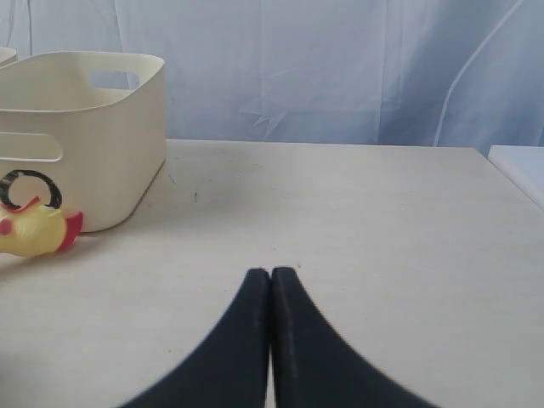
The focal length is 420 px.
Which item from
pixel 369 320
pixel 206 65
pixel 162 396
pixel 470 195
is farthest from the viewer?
pixel 206 65

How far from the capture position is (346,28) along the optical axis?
71.7cm

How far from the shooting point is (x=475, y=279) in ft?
1.40

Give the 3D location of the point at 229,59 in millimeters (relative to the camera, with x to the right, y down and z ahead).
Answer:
(-74, -229, 758)

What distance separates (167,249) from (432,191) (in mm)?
364

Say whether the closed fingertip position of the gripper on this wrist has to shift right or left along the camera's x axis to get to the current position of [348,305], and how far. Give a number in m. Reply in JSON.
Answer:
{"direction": "right", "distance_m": 0.072}

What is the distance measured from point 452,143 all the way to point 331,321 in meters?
0.59

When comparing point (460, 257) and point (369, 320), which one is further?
point (460, 257)

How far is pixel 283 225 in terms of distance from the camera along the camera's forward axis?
49.4 cm

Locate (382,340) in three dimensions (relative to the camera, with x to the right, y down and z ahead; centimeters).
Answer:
(9.4, 13.0, 35.4)

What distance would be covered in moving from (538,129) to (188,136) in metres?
0.68

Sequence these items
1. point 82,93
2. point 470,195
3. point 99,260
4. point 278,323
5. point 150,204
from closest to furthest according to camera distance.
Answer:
point 278,323 < point 99,260 < point 150,204 < point 470,195 < point 82,93

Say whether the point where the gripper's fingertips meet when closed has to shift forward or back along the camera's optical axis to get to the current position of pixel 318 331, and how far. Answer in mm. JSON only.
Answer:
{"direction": "back", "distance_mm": 37}

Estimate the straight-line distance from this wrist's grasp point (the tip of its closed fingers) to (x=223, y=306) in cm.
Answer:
27.4

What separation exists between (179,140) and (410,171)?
370 millimetres

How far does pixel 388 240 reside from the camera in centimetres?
47.7

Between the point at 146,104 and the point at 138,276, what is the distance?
0.20 meters

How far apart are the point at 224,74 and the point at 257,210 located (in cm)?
35.3

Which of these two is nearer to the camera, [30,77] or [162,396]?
[162,396]

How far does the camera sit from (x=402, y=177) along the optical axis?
0.61 m

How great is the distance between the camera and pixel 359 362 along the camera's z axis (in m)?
0.07

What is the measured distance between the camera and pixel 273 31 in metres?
0.72

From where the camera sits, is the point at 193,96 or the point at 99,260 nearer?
the point at 99,260

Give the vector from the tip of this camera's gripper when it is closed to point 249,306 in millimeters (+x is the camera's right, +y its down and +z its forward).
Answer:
(-4, -5, -27)

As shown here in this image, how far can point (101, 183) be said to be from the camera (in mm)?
434

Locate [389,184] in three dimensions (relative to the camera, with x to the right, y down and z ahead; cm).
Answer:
(16.8, -0.3, 59.3)

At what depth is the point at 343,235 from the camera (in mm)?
482
